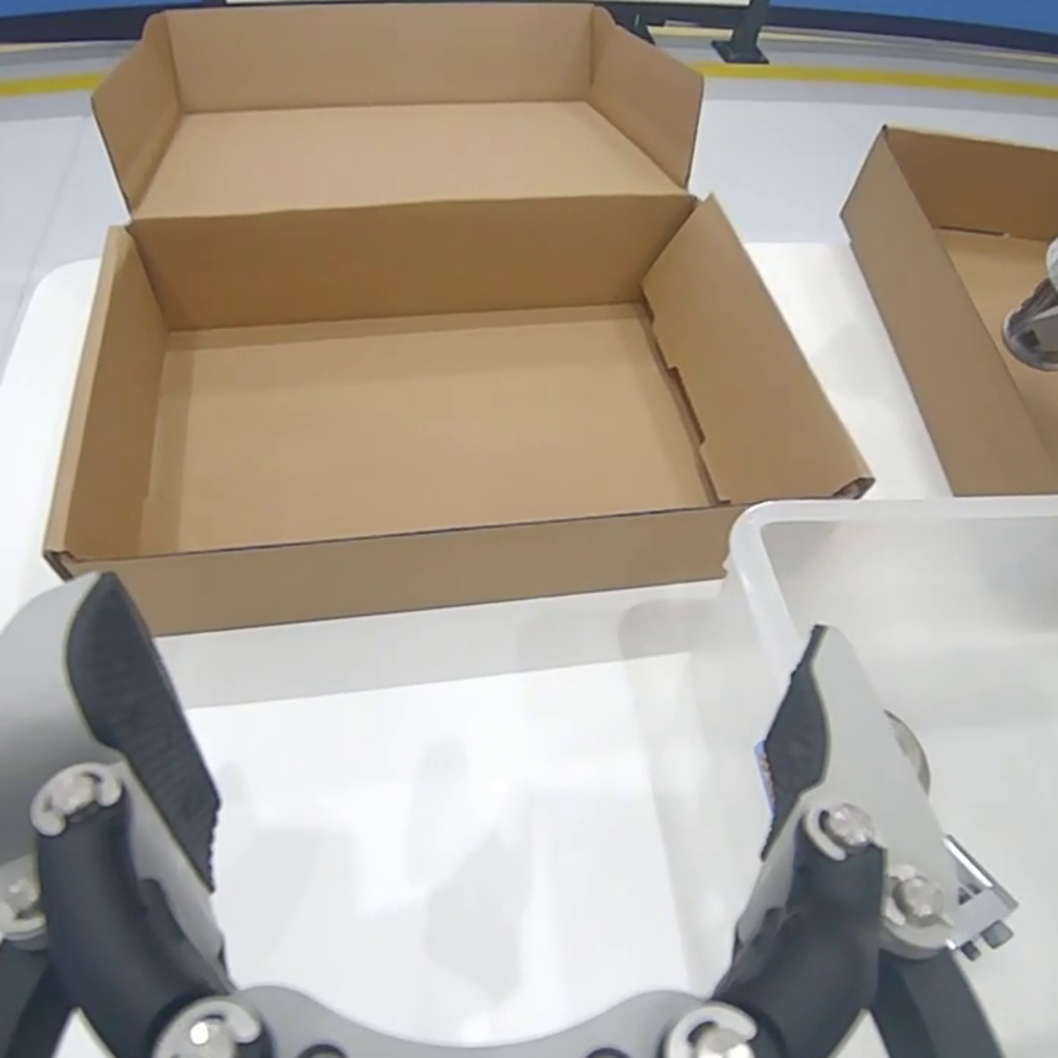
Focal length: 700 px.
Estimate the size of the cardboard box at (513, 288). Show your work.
Real span ≈ 31.5 cm
Edge pixels: (90, 331), (749, 265)
Span in pixels = √((749 - 90)² + (331 - 265)²) = 662 px
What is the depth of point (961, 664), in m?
0.316
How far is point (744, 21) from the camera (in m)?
1.673
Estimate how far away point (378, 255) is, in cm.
38.2
